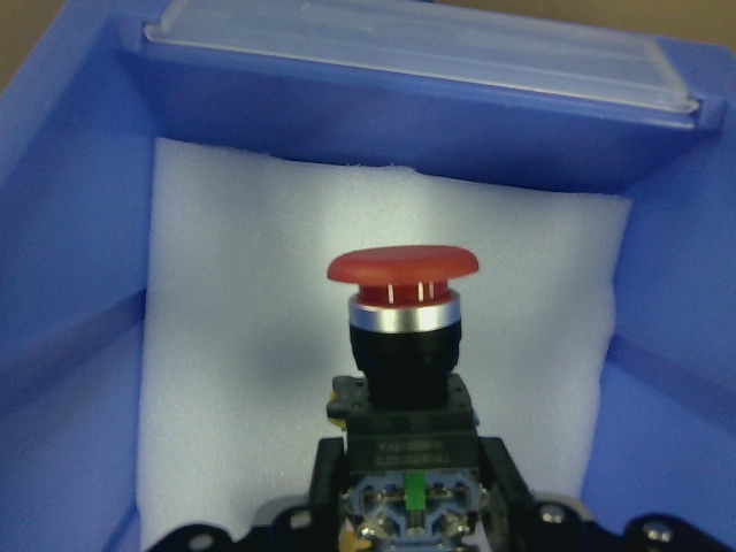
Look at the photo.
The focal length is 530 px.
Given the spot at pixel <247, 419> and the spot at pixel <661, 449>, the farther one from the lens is the spot at pixel <247, 419>.
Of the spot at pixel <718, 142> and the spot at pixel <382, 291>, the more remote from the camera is the spot at pixel <718, 142>.
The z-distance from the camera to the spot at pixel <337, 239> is 19.4 centimeters.
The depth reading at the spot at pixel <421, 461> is 12.7 centimeters.
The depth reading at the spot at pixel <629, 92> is 15.9 centimeters.
